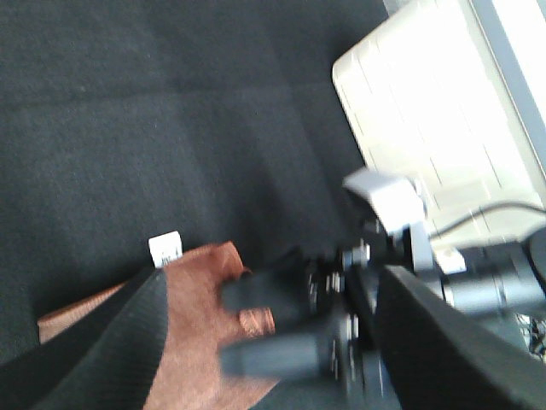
Prompt: Say the move that gets the fingers lined up with the towel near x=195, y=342. (Unit: inches)
Response: Left by 2.2 inches, then down by 6.3 inches

Prompt: How far away does the towel sit from the point where this was shot (inches)?
Response: About 13.1 inches

Prompt: Find the left/right offset of the white tag relative to the tips of the gripper. (Unit: inches)
Response: Left by 3.3 inches

Prompt: How far should the end effector advance along its axis to be level with the white tag (inches)?
Response: About 8.0 inches

